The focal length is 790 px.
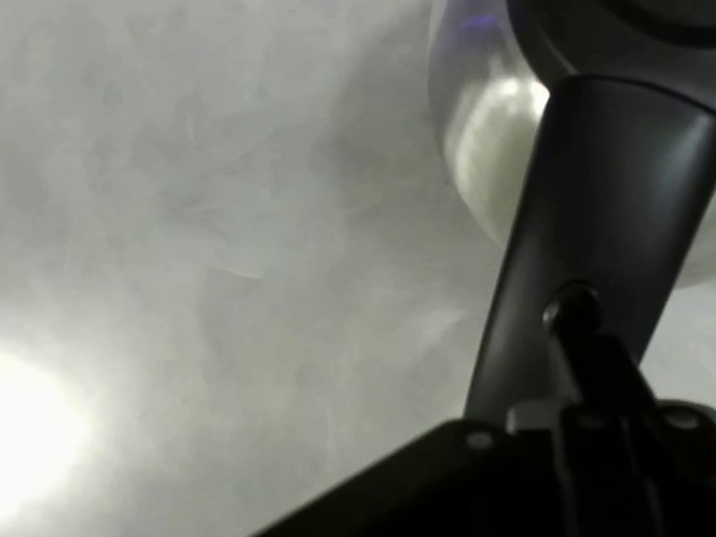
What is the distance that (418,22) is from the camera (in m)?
0.41

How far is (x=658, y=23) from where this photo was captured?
173 mm

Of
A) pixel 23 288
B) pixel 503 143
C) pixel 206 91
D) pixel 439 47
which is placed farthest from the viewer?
pixel 23 288

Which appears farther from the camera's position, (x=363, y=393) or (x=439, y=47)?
(x=363, y=393)

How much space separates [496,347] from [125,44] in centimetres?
33.4

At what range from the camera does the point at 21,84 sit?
0.47 m

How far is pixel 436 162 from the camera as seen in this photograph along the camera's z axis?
16.08 inches

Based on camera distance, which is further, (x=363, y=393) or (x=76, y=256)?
(x=76, y=256)

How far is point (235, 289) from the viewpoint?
1.436 ft

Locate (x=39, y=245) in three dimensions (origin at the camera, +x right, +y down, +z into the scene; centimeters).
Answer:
(-17.5, -1.2, 46.6)

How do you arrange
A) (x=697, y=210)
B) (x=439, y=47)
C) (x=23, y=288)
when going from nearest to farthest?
(x=697, y=210)
(x=439, y=47)
(x=23, y=288)

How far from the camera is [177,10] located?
0.44 meters

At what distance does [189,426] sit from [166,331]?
54 millimetres

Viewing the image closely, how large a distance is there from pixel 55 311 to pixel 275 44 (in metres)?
0.19

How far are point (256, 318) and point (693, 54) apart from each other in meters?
0.30

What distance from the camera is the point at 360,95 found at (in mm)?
416

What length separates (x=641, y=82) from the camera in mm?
172

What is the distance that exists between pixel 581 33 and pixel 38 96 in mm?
365

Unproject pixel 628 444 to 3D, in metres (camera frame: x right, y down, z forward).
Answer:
(0.041, 0.027, 0.116)

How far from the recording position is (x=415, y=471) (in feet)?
0.36

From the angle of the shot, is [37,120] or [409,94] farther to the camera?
[37,120]

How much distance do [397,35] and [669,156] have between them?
264 millimetres

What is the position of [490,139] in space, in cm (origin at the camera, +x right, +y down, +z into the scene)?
(3.9, -3.8, 23.0)
